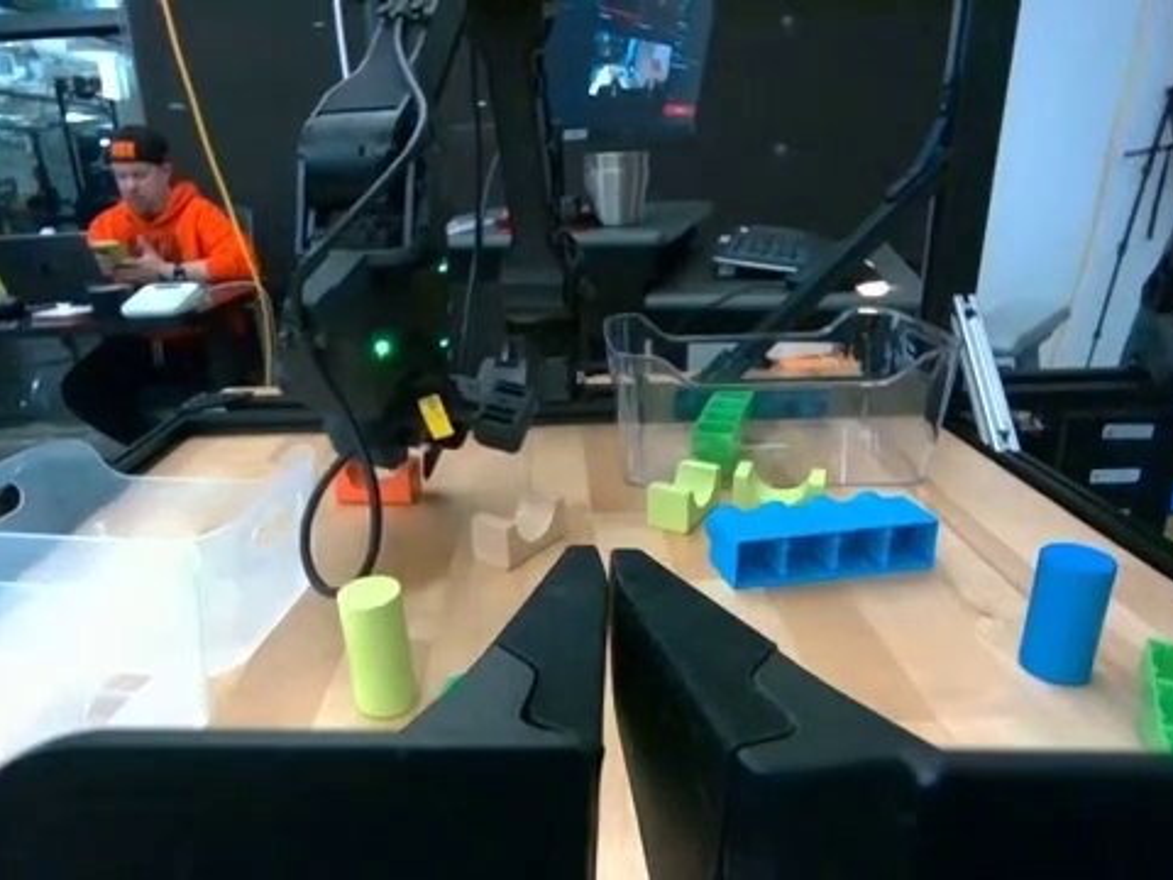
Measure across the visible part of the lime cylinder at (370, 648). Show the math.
True span ≈ 2.8 cm
Endpoints: (348, 652), (408, 642)
Span in the image = √((408 − 348)² + (652 − 642)²) = 61 px
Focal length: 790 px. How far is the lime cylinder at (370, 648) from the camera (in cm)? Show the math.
Distance from the camera = focal length × true span / span in the image = 790 × 2.8 / 61 = 36.3 cm
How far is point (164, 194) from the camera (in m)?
2.230
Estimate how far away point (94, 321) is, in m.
2.199
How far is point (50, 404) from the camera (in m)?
2.899
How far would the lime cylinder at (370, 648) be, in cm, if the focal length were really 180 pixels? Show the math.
Distance from the camera = focal length × true span / span in the image = 180 × 2.8 / 61 = 8.3 cm
